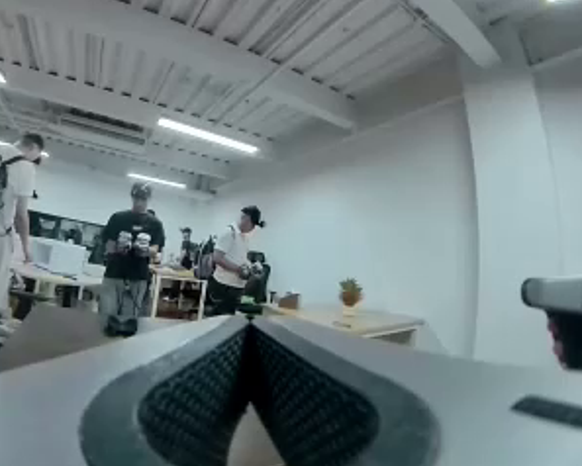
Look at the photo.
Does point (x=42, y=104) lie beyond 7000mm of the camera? nope
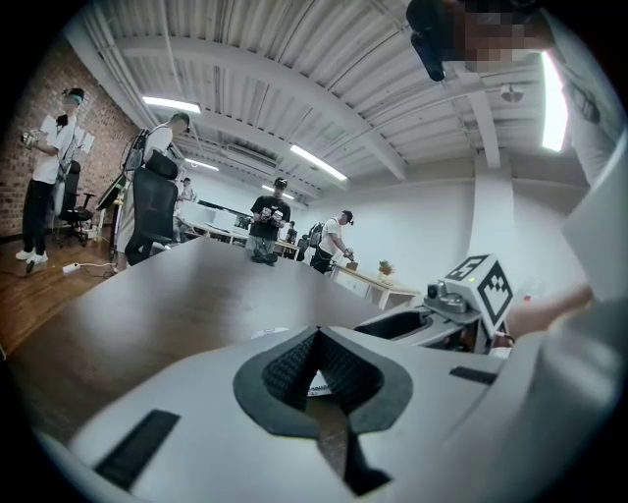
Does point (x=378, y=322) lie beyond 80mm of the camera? yep
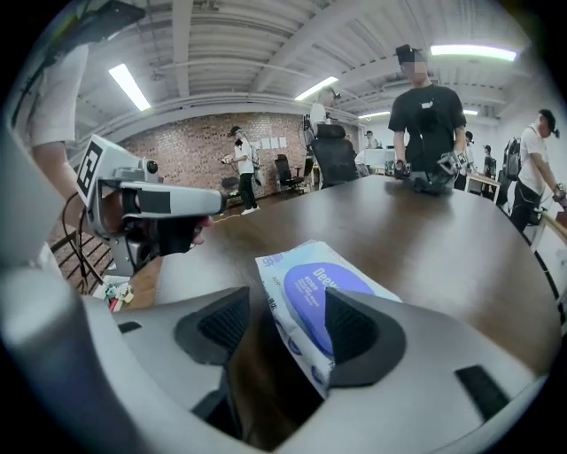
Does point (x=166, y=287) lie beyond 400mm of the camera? nope
